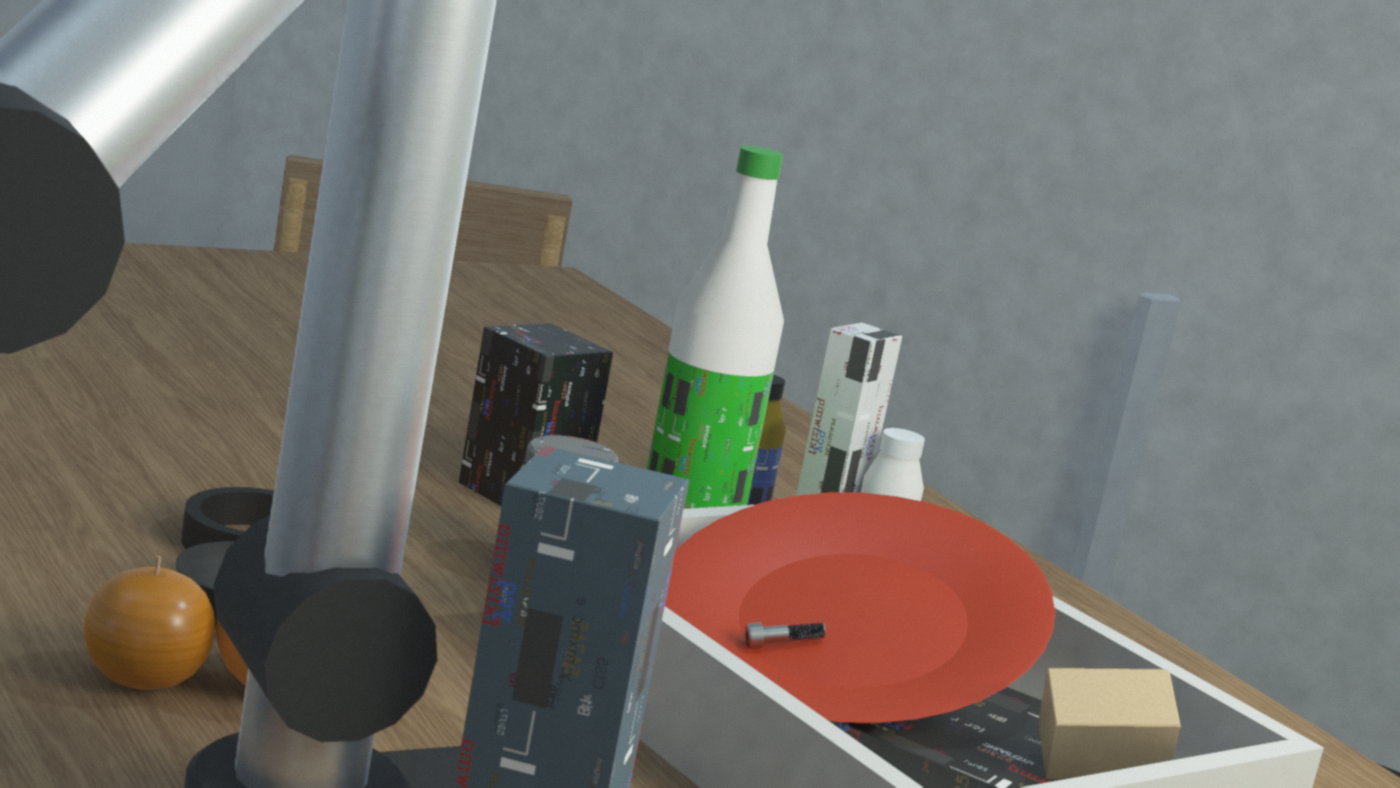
depth of the plate at pixel column 877, row 598 = 1.34 m
depth of the bolt at pixel column 781, row 633 = 1.29 m
depth of the box at pixel column 1106, row 720 = 1.18 m
depth of the point at column 1326, row 74 = 3.81 m
depth of the point at column 548, row 387 = 1.55 m
depth of the point at column 1119, row 253 = 4.07 m
sensor-to-point at column 1353, row 244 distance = 3.82 m
